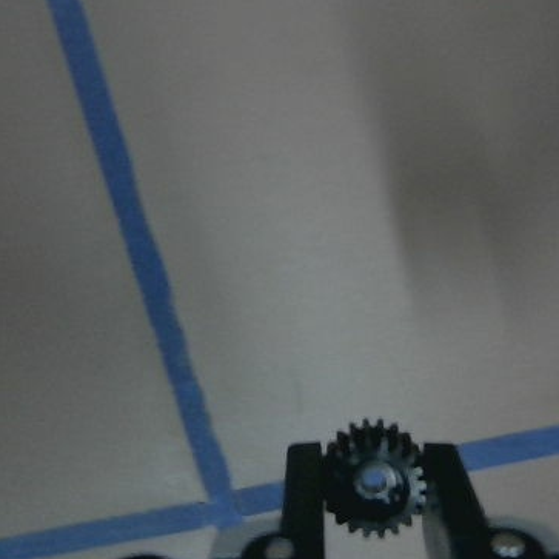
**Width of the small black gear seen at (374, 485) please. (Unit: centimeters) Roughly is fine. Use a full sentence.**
The width across the small black gear seen at (374, 485) works out to 2 cm.

